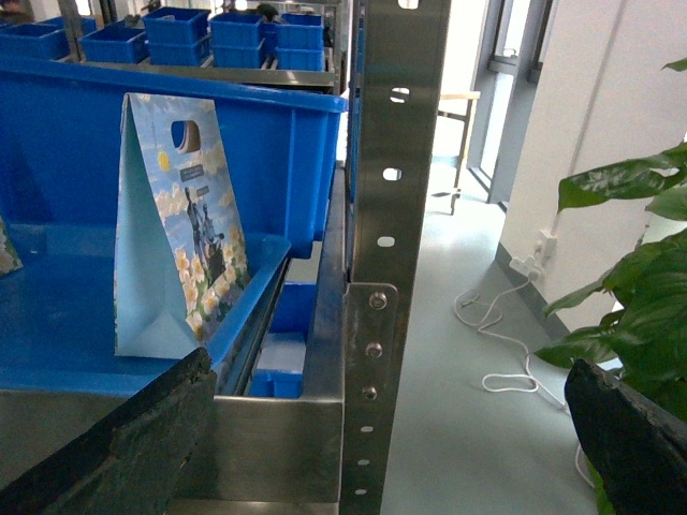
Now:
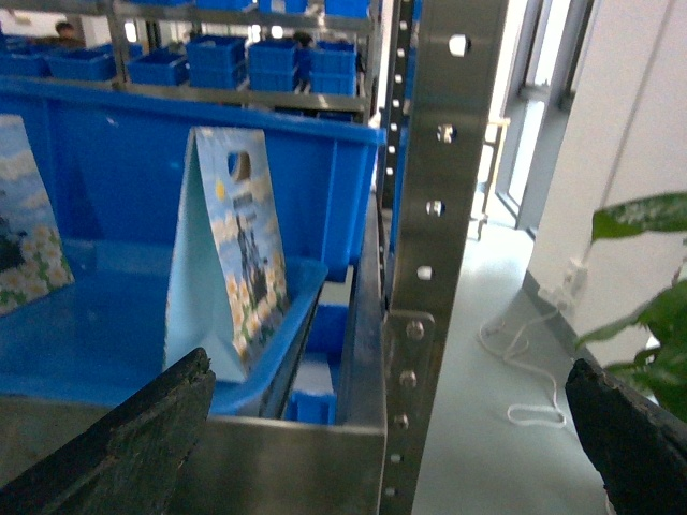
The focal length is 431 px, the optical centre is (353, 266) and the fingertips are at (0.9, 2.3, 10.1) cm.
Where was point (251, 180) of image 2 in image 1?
[201, 151]
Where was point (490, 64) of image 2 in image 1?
[440, 26]
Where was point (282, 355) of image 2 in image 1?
[240, 330]
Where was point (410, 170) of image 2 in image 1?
[365, 135]
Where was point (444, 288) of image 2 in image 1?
[406, 257]
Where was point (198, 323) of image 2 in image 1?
[148, 302]
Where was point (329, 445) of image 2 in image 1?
[285, 417]
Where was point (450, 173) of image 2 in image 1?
[405, 137]
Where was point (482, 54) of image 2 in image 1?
[432, 14]
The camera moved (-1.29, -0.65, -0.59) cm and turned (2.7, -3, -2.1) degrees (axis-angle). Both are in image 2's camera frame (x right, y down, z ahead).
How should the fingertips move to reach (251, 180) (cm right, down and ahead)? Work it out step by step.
In image 1: (201, 151)
Lens distortion: small
Without the rotation = (201, 151) rotated by (-2.7, 3, 2.1) degrees = (231, 169)
Parallax in x = 231 - 251 = -20 px
Pixels from centre = 231 - 353 = -122 px
Depth = (focal length * move right - pixels from centre * move ahead) / parallax = (431 * (-1.29) - (-122) * (-0.59)) / (-20) = (-555.99 - 71.98) / (-20) = -627.97 / (-20) = 31.4 cm
Right of the camera = (x - centre x) * depth / focal length = (251 - 353) * 31.4 / 431 = -7.4 cm
Down from the camera = (y - centre y) * depth / focal length = (180 - 266) * 31.4 / 431 = -6.3 cm
Offset = (right, down, depth) - fingertips = (-7.4, -6.3, 31.4) - (0.9, 2.3, 10.1) = (-8.3, -8.6, 21.3) cm
Would the fingertips close on that exact spot? no
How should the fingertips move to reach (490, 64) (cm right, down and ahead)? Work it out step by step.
In image 1: (440, 26)
Lens distortion: small
Without the rotation = (440, 26) rotated by (-2.7, 3, 2.1) degrees = (470, 53)
Parallax in x = 470 - 490 = -20 px
Pixels from centre = 470 - 353 = 117 px
Depth = (focal length * move right - pixels from centre * move ahead) / parallax = (431 * (-1.29) - 117 * (-0.59)) / (-20) = (-555.99 - (-69.03)) / (-20) = -486.96 / (-20) = 24.3 cm
Right of the camera = (x - centre x) * depth / focal length = (490 - 353) * 24.3 / 431 = 7.7 cm
Down from the camera = (y - centre y) * depth / focal length = (64 - 266) * 24.3 / 431 = -11.4 cm
Offset = (right, down, depth) - fingertips = (7.7, -11.4, 24.3) - (0.9, 2.3, 10.1) = (6.8, -13.7, 14.2) cm
Would the fingertips close on that exact spot? no
